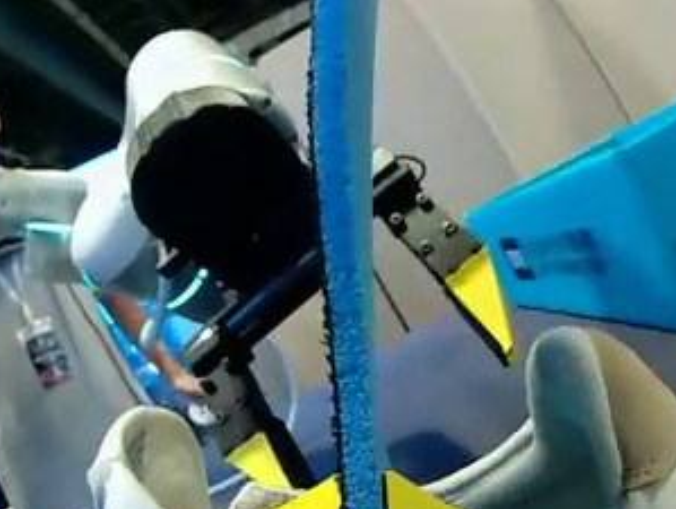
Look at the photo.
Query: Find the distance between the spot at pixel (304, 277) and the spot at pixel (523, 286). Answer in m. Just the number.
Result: 0.400
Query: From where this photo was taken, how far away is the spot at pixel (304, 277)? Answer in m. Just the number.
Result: 0.223
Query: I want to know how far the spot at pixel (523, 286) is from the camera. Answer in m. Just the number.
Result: 0.544
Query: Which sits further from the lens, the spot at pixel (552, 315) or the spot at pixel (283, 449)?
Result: spot at pixel (552, 315)
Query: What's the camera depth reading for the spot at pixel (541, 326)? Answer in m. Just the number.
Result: 0.473
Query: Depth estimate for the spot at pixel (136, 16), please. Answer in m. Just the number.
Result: 4.786
